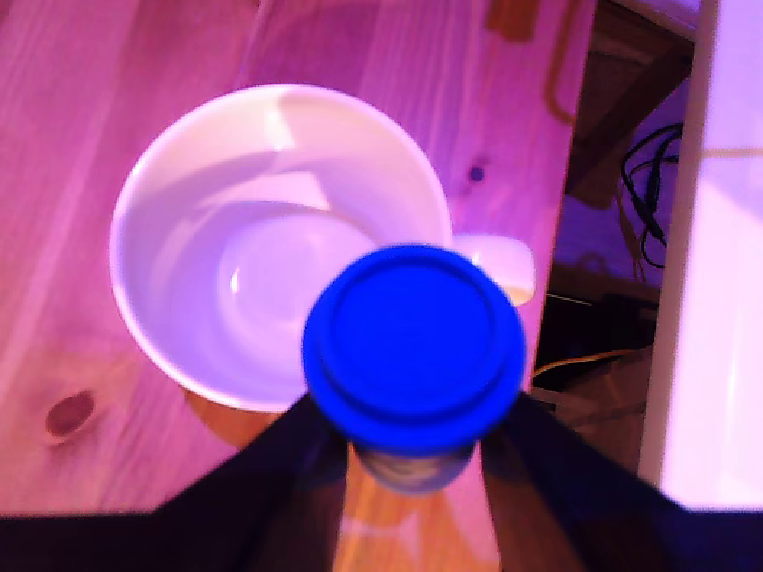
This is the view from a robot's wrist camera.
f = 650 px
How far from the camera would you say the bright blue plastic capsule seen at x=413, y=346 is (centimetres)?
8.3 centimetres

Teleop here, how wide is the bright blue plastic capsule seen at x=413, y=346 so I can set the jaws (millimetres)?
27 millimetres

